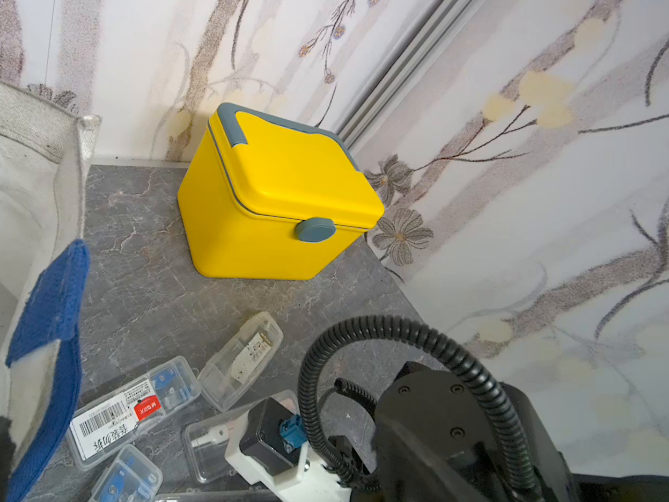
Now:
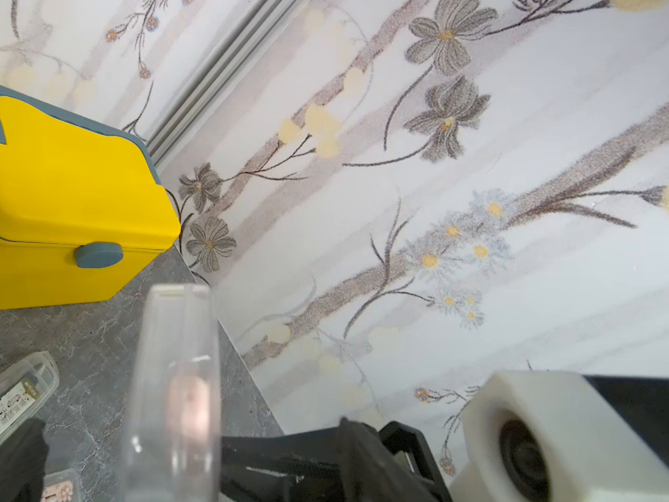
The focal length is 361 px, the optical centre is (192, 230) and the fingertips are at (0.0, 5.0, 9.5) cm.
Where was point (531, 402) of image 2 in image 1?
out of view
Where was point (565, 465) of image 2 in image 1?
out of view
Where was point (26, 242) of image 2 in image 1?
[268, 215]
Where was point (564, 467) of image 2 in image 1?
out of view
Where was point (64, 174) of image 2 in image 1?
[287, 164]
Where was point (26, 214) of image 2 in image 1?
[268, 192]
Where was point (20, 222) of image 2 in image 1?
[265, 198]
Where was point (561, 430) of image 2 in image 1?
out of view
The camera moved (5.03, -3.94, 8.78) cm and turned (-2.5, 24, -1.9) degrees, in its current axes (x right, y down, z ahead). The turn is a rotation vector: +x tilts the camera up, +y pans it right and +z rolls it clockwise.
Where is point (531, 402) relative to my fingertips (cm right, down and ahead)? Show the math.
Match in image 1: out of view, so can't triangulate
Depth ≈ 9.0 cm
Right of the camera ≈ 8.5 cm
Down from the camera ≈ 4.0 cm
From the fingertips = (right, down, depth) − fingertips = (8.5, 4.0, 9.0) − (0.0, 5.0, 9.5) = (8.5, -1.0, -0.5) cm
Would closing now pinch that exact spot? no
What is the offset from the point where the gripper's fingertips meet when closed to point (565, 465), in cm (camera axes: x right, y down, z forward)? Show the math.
Match in image 1: out of view, so can't triangulate
Depth ≈ 8.0 cm
Right of the camera ≈ 8.3 cm
Down from the camera ≈ 4.9 cm
From the fingertips = (right, down, depth) − fingertips = (8.3, 4.9, 8.0) − (0.0, 5.0, 9.5) = (8.3, -0.1, -1.5) cm
Would closing now pinch that exact spot? no
